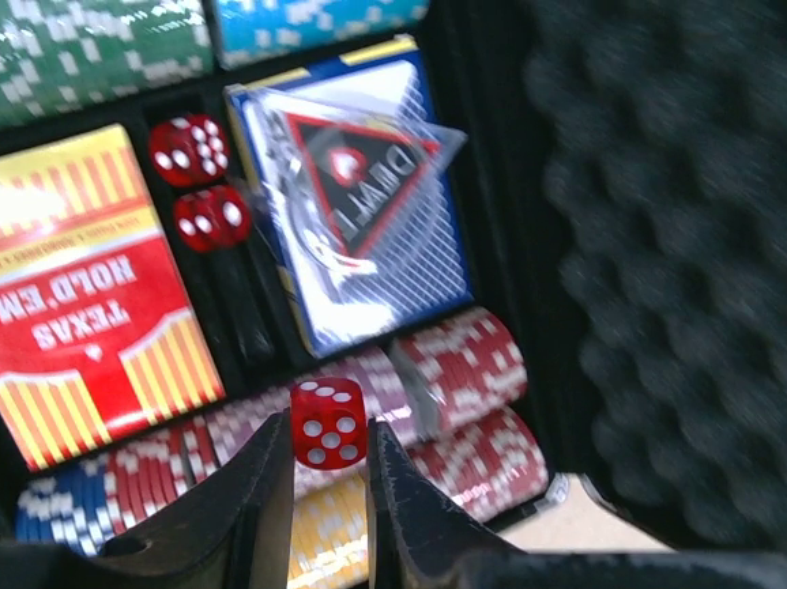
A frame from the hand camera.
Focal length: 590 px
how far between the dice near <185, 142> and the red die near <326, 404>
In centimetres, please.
10
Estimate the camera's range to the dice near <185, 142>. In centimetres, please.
18
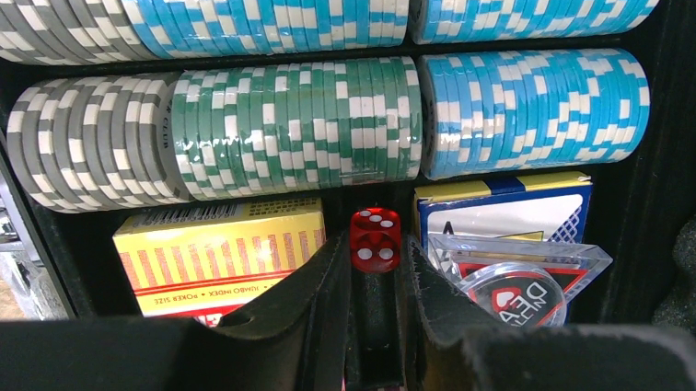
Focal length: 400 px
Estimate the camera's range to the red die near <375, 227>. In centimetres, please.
13
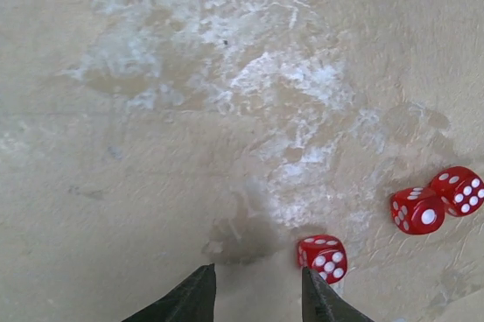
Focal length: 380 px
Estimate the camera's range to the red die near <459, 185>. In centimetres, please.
17
